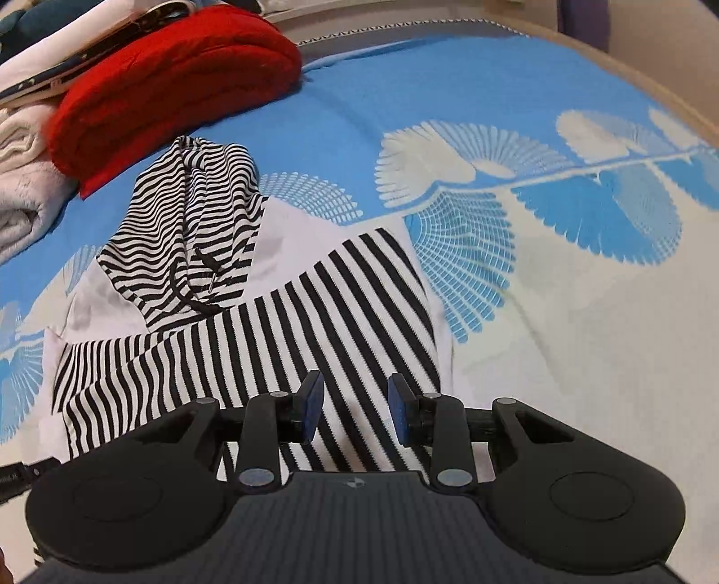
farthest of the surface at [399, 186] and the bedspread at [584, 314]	the surface at [399, 186]
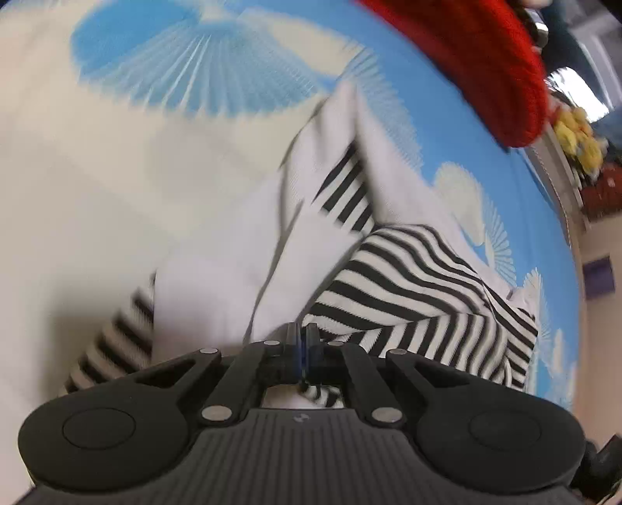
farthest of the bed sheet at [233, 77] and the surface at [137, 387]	the bed sheet at [233, 77]
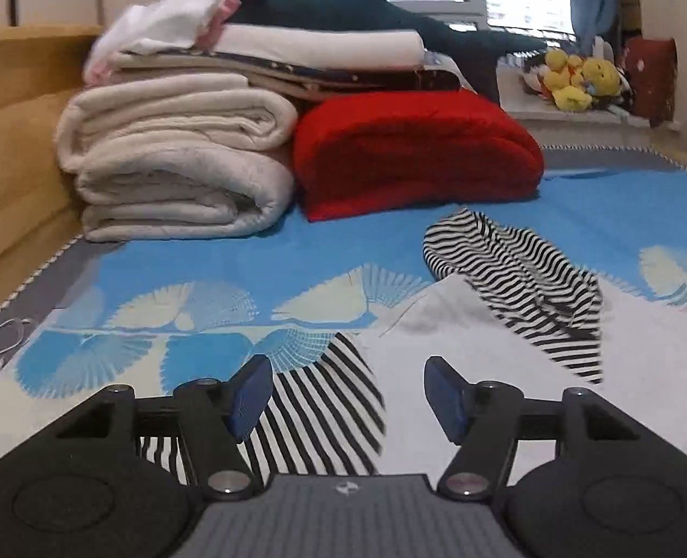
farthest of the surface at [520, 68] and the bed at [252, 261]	the surface at [520, 68]
